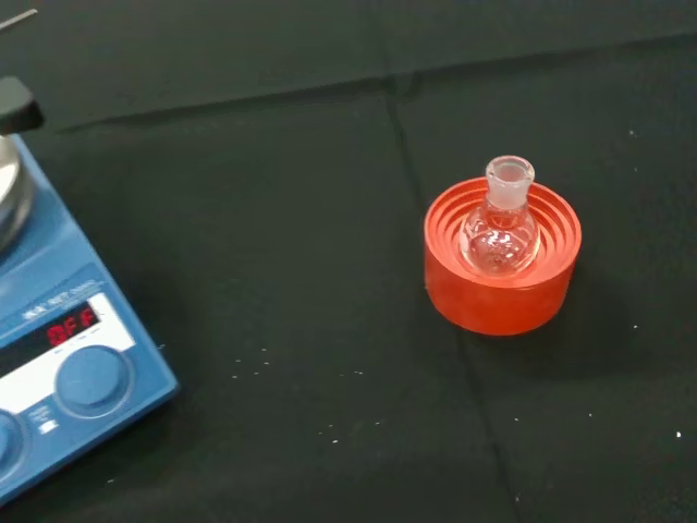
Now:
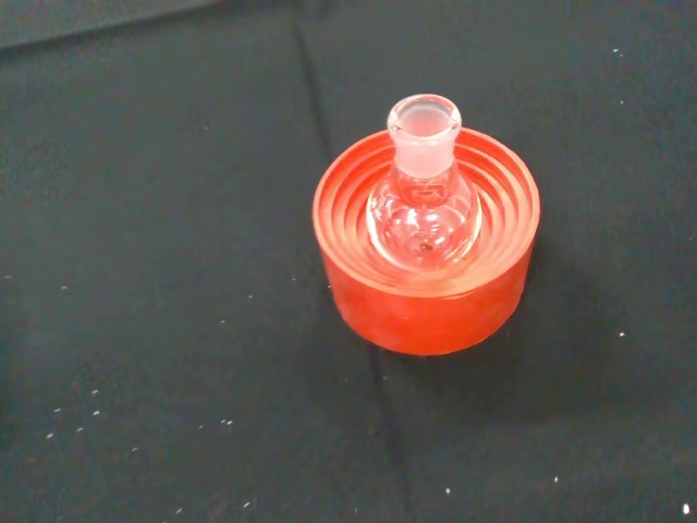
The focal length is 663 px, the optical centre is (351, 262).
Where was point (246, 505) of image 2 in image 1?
[376, 424]
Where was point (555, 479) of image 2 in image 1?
[590, 415]
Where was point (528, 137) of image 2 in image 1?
[567, 192]
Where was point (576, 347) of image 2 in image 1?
[603, 333]
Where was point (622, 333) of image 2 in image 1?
[635, 326]
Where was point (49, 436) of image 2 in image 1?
[235, 376]
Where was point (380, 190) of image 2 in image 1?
[472, 216]
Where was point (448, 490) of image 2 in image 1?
[515, 420]
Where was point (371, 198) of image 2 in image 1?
[465, 222]
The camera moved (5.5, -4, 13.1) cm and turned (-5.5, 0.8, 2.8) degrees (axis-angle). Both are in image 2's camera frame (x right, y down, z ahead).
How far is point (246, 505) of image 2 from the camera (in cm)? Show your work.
Same point in image 1: (376, 424)
Lens distortion: small
With the camera's turn undone = (376, 424) rotated by (5.5, -0.8, -2.8) degrees = (373, 357)
Shift in y = 357 - 505 = -148 px
Pixels from centre = 357 - 262 = 95 px
Depth = (focal length * move down - pixels from centre * move ahead) / shift = (663 * (-4) - 95 * 13.1) / (-148) = (-2652 - 1244.5) / (-148) = -3896.5 / (-148) = 26.3 cm
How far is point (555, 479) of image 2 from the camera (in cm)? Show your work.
Same point in image 1: (590, 415)
Lens distortion: small
With the camera's turn undone = (590, 415) rotated by (5.5, -0.8, -2.8) degrees = (581, 337)
Shift in y = 337 - 479 = -142 px
Pixels from centre = 337 - 262 = 75 px
Depth = (focal length * move down - pixels from centre * move ahead) / shift = (663 * (-4) - 75 * 13.1) / (-142) = (-2652 - 982.5) / (-142) = -3634.5 / (-142) = 25.6 cm
